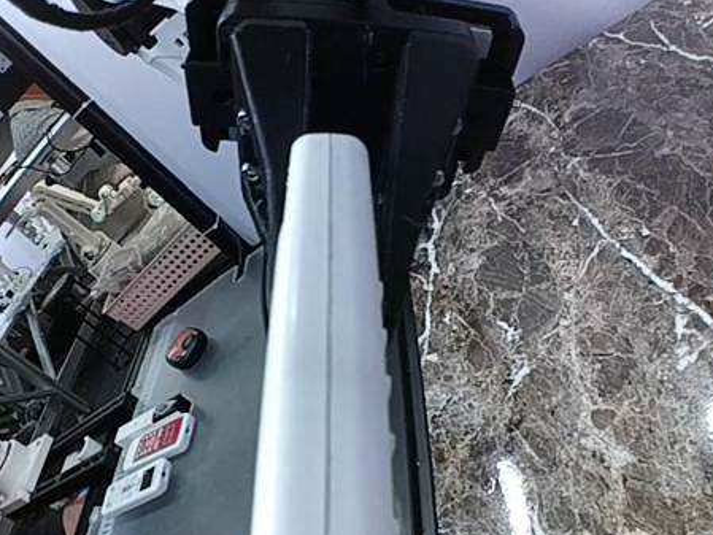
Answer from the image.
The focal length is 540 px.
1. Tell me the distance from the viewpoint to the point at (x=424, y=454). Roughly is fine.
Seen from the camera, the point at (x=424, y=454) lies at a depth of 15 inches.
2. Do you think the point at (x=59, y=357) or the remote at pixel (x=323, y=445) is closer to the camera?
Measured from the camera, the closer of the point at (x=59, y=357) and the remote at pixel (x=323, y=445) is the remote at pixel (x=323, y=445).
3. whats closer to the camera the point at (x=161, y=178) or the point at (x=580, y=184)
Of the point at (x=580, y=184) and the point at (x=161, y=178), the one nearer the lens is the point at (x=580, y=184).
